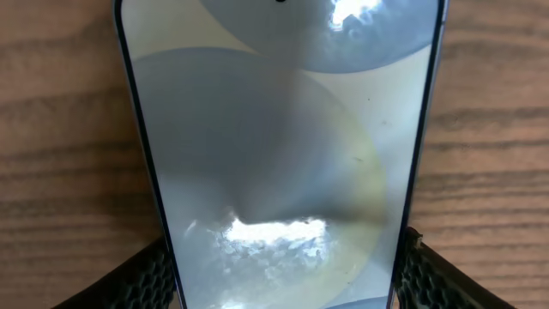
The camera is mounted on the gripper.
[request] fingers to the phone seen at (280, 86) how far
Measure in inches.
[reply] The fingertips are 2.2 inches from the phone seen at (280, 86).
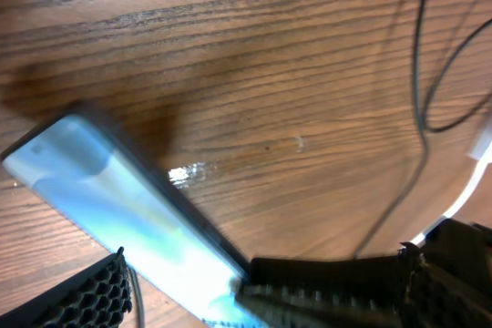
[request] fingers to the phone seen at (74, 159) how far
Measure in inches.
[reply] The fingertips are 3.0 inches from the phone seen at (74, 159).
